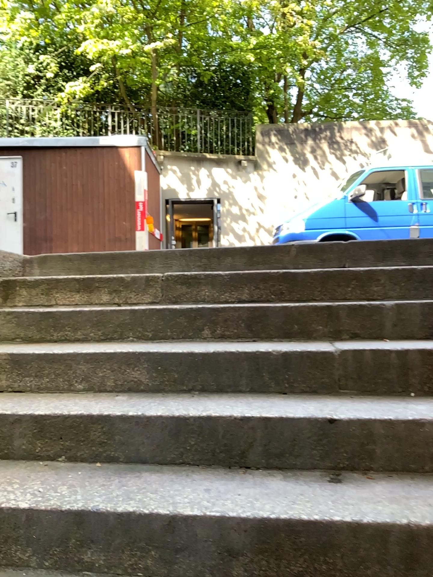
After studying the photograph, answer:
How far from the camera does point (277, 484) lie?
1.38 meters

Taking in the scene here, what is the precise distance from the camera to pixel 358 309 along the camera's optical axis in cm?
215

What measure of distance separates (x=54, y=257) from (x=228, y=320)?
127 cm

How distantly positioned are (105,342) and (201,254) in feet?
2.93

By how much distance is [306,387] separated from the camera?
1.82 m

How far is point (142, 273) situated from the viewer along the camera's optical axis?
2.68 meters

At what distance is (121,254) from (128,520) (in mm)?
1833

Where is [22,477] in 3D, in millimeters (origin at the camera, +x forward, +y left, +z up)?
(1472, 593, -582)

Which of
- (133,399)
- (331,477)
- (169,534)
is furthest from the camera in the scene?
(133,399)

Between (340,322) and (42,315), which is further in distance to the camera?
(42,315)

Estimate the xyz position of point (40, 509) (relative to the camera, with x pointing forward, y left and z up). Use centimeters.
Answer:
(129, 47, -60)

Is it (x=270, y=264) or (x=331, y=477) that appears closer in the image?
(x=331, y=477)

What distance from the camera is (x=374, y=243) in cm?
267

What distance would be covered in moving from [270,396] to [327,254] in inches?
45.9

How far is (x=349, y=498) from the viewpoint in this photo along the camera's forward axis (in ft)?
4.18

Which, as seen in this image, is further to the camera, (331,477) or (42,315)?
(42,315)

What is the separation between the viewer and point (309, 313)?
2.17m

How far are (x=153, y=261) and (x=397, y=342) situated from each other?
57.4 inches

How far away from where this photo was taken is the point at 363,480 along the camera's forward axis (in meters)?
1.42

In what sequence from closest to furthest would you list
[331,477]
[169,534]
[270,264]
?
[169,534], [331,477], [270,264]

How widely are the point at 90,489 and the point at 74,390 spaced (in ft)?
2.03

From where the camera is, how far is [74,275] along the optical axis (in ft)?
8.83

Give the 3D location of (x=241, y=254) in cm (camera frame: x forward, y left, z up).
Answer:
(285, -14, 19)
